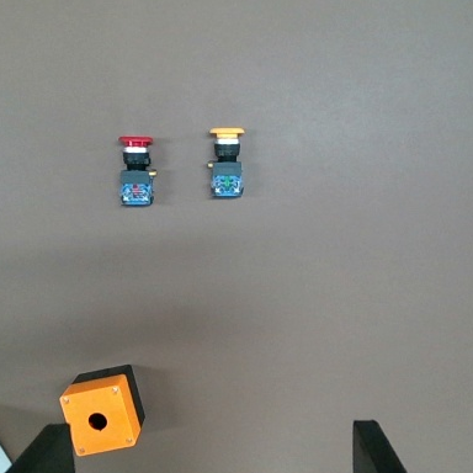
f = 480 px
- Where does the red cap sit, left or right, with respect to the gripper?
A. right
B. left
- B
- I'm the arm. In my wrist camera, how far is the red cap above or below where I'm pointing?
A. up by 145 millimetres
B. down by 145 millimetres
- A
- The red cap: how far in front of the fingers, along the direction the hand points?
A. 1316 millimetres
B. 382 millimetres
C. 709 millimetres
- B
